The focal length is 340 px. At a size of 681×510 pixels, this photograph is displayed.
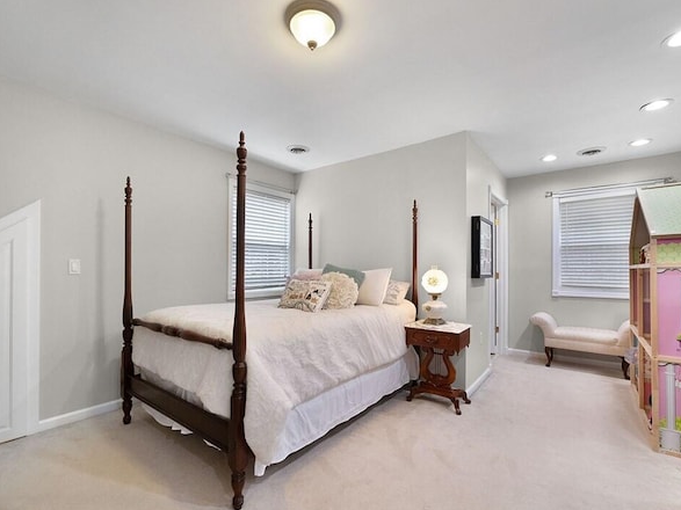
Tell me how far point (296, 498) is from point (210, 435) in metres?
0.59

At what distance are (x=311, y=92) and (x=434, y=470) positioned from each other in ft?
8.86

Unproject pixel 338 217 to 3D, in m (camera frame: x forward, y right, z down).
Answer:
(4.25, -0.03, -0.48)

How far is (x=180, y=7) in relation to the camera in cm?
170

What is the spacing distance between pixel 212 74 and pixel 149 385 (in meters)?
2.22

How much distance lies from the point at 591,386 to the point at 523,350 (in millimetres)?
1227

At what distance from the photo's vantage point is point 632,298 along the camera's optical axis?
321 cm

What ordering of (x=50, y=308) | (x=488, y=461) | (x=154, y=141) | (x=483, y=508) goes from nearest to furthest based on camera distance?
1. (x=483, y=508)
2. (x=488, y=461)
3. (x=50, y=308)
4. (x=154, y=141)

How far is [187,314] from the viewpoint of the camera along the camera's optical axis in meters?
2.33

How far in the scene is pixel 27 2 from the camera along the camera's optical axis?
1.68 meters

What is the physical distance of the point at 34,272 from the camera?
97.1 inches

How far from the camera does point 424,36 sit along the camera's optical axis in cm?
191

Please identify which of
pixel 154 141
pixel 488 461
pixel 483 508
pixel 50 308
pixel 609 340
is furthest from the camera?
pixel 609 340

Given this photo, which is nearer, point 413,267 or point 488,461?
point 488,461

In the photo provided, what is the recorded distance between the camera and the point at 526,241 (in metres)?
4.74

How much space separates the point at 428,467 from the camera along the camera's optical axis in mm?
2053

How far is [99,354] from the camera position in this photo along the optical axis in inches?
110

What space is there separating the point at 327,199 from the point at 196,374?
285 cm

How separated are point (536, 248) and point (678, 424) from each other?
278 centimetres

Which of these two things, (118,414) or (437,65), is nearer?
(437,65)

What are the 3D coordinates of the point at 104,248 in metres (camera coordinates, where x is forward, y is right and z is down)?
(2.84, -1.99, -0.05)

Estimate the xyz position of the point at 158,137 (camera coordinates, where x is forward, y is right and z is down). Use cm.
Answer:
(319, -173, -112)

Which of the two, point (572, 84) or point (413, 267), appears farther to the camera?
point (413, 267)
